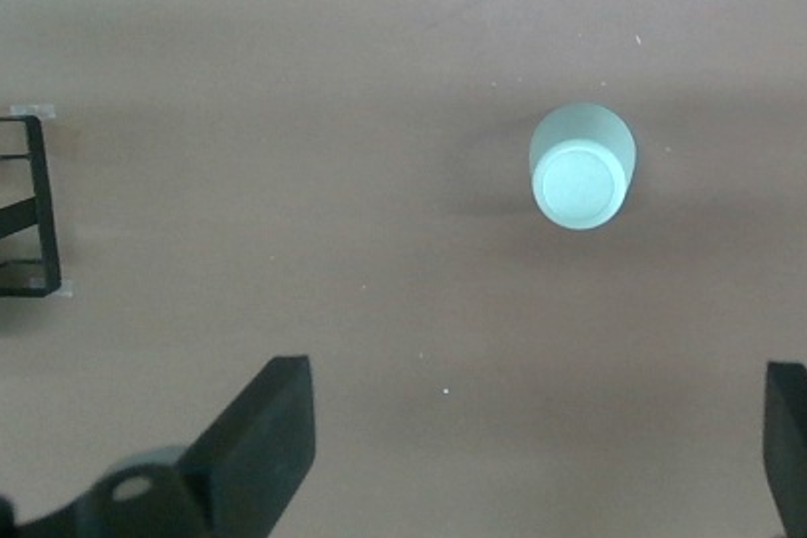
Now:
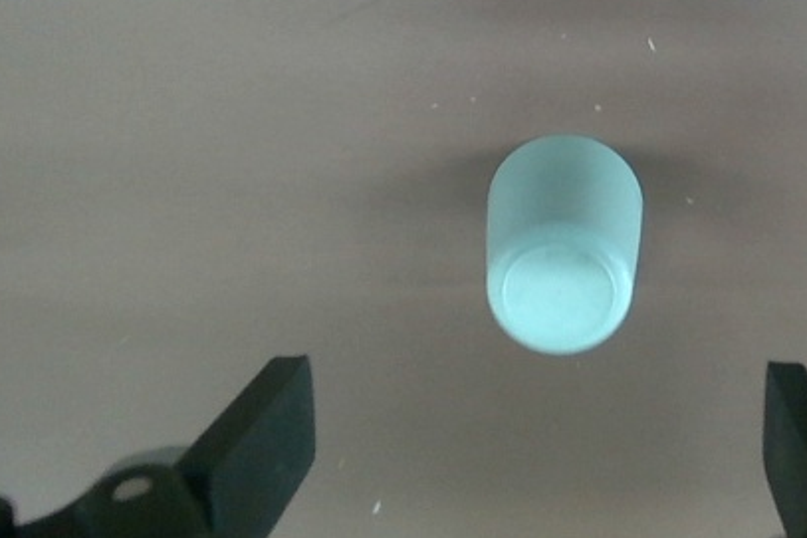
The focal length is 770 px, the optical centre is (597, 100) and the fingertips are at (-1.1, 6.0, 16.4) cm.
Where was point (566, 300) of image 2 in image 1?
[583, 189]
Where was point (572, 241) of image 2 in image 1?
[587, 149]
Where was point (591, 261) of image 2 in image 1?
[600, 163]
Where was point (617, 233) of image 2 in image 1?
[618, 151]
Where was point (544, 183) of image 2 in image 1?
[570, 121]
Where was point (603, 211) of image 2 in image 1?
[609, 137]
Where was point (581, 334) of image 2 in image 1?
[592, 213]
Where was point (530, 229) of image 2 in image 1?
[561, 143]
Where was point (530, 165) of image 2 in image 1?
[560, 114]
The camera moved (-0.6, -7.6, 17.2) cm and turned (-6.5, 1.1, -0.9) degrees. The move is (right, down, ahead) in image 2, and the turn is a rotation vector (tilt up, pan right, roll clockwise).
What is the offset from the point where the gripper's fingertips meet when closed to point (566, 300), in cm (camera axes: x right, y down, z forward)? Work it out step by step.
In image 1: (583, 189)
Lens distortion: small
Without the rotation = (583, 189) rotated by (6.5, -1.1, 0.9) degrees = (568, 101)
Shift in y = 101 - 300 = -199 px
Pixels from centre = 101 - 100 = 1 px
Depth = (focal length × move down - pixels from centre × move ahead) / shift = (770 × (-7.6) - 1 × 17.2) / (-199) = (-5852 - 17.2) / (-199) = -5869.2 / (-199) = 29.5 cm
Right of the camera = (x - centre x) × depth / focal length = (566 - 597) × 29.5 / 770 = -1.2 cm
Down from the camera = (y - centre y) × depth / focal length = (300 - 100) × 29.5 / 770 = 7.7 cm
Offset = (right, down, depth) - fingertips = (-1.2, 7.7, 29.5) - (-1.1, 6.0, 16.4) = (-0.1, 1.7, 13.1) cm
Is that point where the fingertips would close? no
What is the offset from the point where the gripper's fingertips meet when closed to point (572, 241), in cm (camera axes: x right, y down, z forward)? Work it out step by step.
In image 1: (587, 149)
Lens distortion: small
Without the rotation = (587, 149) rotated by (6.5, -1.1, 0.9) degrees = (572, 61)
Shift in y = 61 - 241 = -180 px
Pixels from centre = 61 - 100 = -39 px
Depth = (focal length × move down - pixels from centre × move ahead) / shift = (770 × (-7.6) - (-39) × 17.2) / (-180) = (-5852 - (-670.8)) / (-180) = -5181.2 / (-180) = 28.8 cm
Right of the camera = (x - centre x) × depth / focal length = (572 - 597) × 28.8 / 770 = -0.9 cm
Down from the camera = (y - centre y) × depth / focal length = (241 - 100) × 28.8 / 770 = 5.3 cm
Offset = (right, down, depth) - fingertips = (-0.9, 5.3, 28.8) - (-1.1, 6.0, 16.4) = (0.2, -0.7, 12.4) cm
Is that point where the fingertips would close? no
